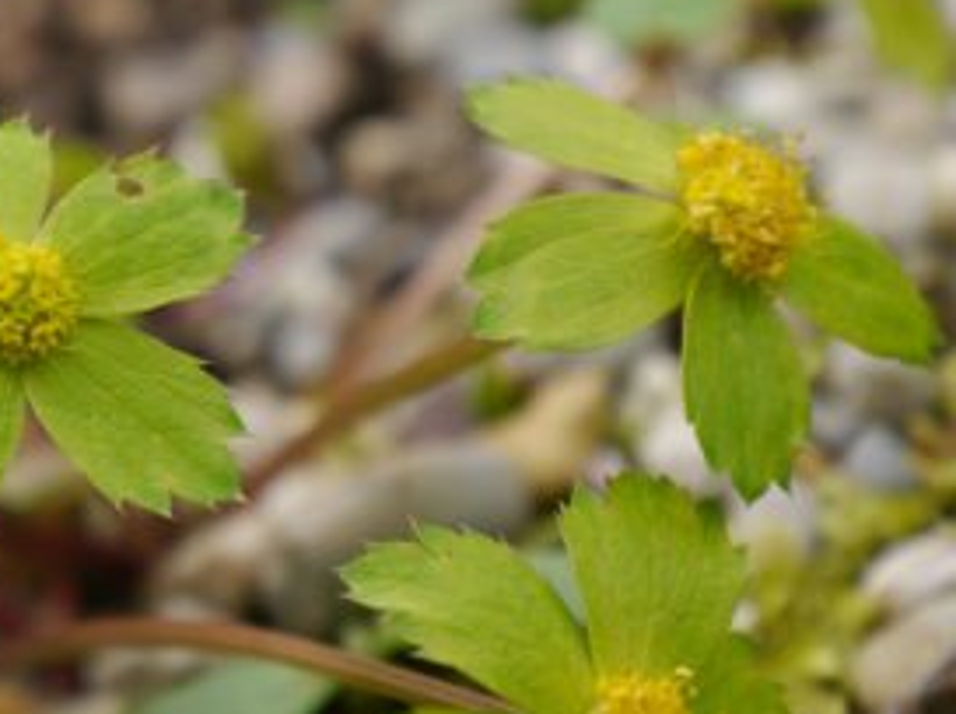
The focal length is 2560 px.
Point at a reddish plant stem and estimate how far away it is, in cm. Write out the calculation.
Position in the image: (253, 649)
Edge pixels: (5, 645), (513, 708)
Apparent size = √((513 − 5)² + (708 − 645)²) = 512 px
Actual size ≈ 3.9 cm
Depth = focal length × actual size / apparent size = 2560 × 3.9 / 512 = 19.5 cm
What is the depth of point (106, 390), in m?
0.18
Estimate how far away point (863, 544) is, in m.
0.23
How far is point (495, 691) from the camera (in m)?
0.18
